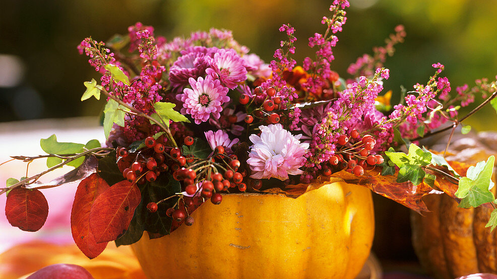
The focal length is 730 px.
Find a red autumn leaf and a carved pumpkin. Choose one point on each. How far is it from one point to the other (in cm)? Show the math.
Red autumn leaf: pixel (84, 214), depth ~ 56.2 cm
Carved pumpkin: pixel (262, 252), depth ~ 58.3 cm
Gap in the image plane ~ 14.0 cm
Depth gap = 58.3 - 56.2 = 2.1 cm
Distance = sqrt(gap in the image plane**2 + depth gap**2) = sqrt(14.0**2 + 2.1**2) = 14.2 cm
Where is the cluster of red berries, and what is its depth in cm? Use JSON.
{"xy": [184, 173], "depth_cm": 52.1}
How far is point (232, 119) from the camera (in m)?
0.583
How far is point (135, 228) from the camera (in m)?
0.570
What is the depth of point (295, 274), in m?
0.598
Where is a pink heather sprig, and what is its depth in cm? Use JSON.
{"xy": [325, 46], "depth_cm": 59.9}
